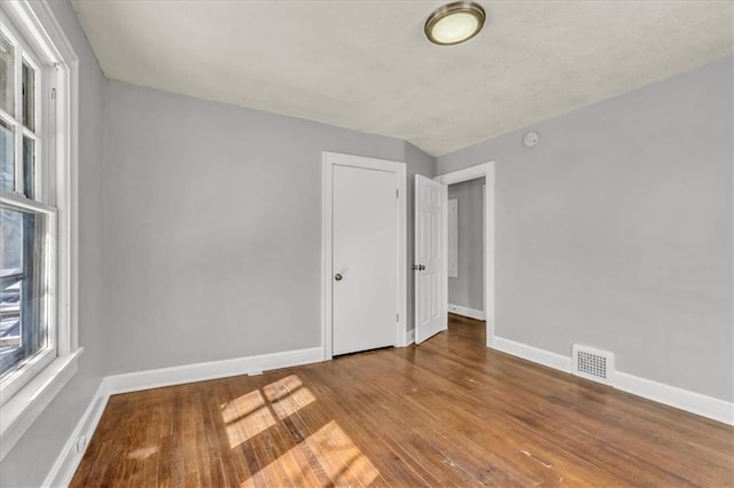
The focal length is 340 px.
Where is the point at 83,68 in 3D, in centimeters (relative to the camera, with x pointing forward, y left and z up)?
(204, 170, 105)

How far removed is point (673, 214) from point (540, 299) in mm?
1292

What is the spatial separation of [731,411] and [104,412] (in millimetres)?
4206

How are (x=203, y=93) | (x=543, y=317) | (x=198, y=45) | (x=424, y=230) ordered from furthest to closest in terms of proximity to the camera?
(x=424, y=230) → (x=543, y=317) → (x=203, y=93) → (x=198, y=45)

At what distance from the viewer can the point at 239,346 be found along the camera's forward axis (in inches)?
123

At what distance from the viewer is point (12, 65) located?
1359mm

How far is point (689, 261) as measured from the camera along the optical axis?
8.06 feet

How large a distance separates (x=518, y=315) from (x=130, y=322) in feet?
11.8

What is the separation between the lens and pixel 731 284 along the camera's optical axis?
7.47ft

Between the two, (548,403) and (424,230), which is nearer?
(548,403)

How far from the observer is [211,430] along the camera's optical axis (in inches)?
85.4

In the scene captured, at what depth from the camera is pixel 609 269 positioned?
9.51 feet

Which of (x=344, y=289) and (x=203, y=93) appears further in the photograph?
(x=344, y=289)

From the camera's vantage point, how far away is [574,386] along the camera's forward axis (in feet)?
9.32

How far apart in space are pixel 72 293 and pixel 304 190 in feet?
6.66

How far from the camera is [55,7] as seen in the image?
1594mm

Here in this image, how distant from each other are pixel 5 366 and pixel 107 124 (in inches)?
81.2

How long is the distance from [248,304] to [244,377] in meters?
0.64

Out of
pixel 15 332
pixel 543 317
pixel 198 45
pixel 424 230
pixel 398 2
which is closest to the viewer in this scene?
pixel 15 332

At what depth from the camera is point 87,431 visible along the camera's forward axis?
202cm

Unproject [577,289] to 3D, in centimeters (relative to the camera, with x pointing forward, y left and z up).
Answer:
(312, -192, -41)

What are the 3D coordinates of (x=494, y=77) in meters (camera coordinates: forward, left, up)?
(2.57, -0.96, 1.25)

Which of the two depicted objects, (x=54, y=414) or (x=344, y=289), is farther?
(x=344, y=289)
